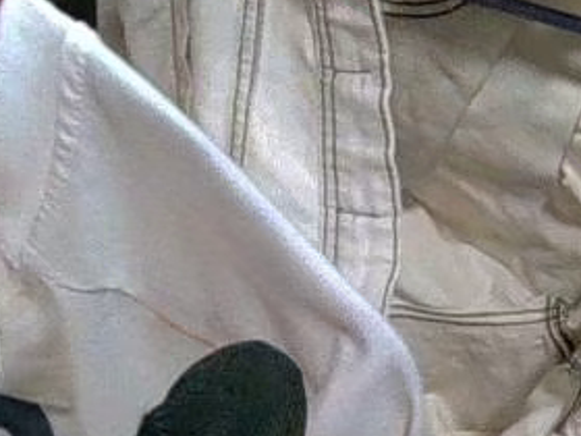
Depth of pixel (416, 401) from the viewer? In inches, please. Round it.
Pixel (416, 401) sits about 7 in away.

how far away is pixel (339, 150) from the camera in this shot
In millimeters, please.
About 319 mm.

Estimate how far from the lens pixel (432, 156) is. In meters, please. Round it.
Maybe 0.40 m.

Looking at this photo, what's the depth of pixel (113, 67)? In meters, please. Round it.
0.19 m.

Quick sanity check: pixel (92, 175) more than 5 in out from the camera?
Yes.

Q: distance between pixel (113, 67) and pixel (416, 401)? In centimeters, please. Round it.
10 cm

